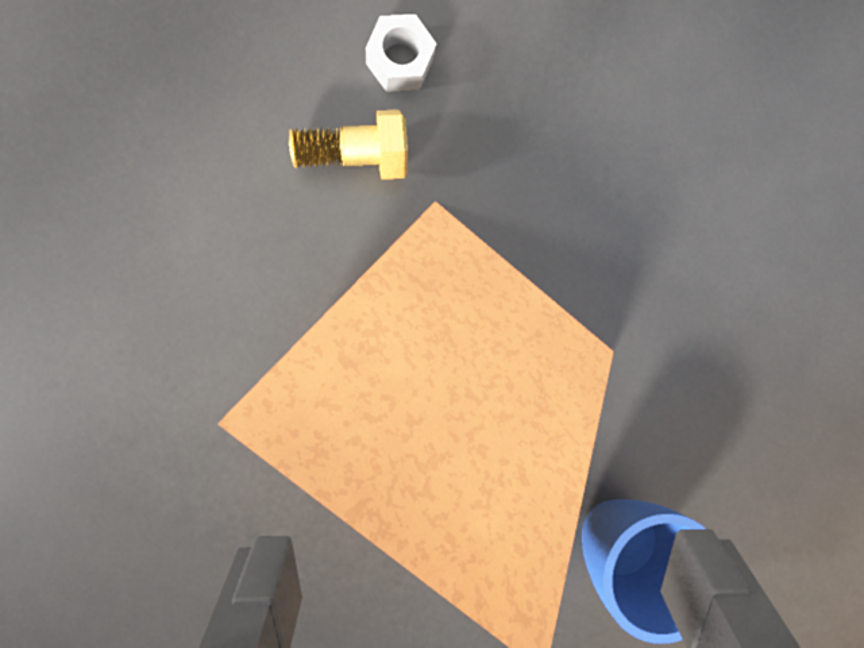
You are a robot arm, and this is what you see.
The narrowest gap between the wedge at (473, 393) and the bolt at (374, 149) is 17 millimetres.
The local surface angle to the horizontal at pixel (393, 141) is 0°.
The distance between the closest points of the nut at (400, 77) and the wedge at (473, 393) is 50 millimetres.
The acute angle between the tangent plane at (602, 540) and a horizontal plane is 85°.
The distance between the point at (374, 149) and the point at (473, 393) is 107 millimetres.
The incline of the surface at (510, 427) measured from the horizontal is 43°.
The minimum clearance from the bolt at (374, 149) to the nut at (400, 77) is 13 millimetres.
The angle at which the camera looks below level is 84°.
